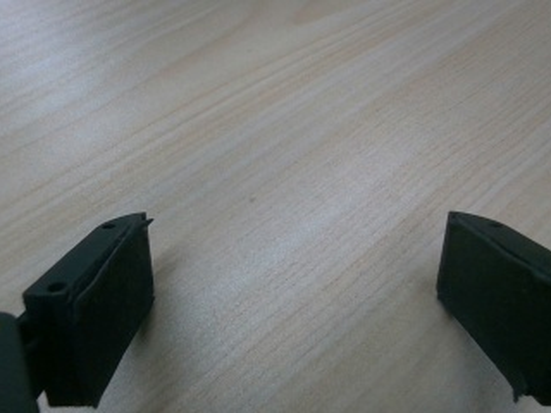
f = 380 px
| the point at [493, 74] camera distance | 15 centimeters |
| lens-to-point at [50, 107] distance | 13 centimeters |
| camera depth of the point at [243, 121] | 13 centimeters |
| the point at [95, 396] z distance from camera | 6 centimeters |
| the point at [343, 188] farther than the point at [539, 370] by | 6 centimeters |
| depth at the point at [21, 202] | 11 centimeters |
